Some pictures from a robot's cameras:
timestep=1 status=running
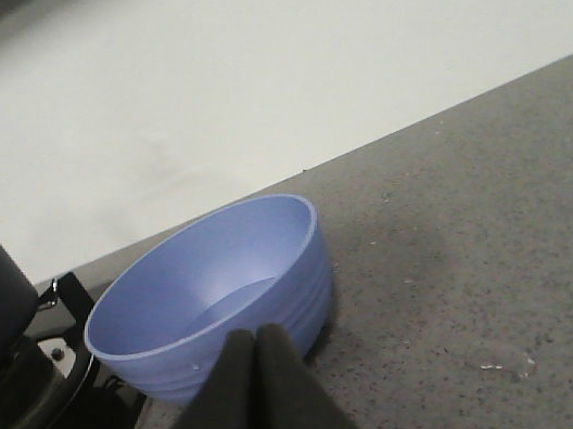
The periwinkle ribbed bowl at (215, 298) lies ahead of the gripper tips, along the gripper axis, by 23.1 cm.
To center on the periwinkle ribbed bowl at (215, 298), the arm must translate left.
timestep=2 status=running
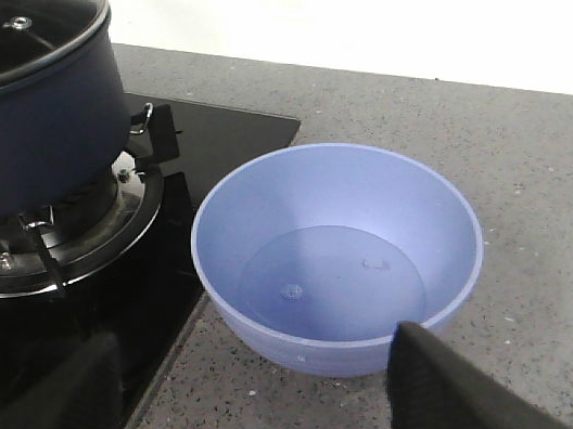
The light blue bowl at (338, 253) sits 22.4 cm from the gripper's fingertips.
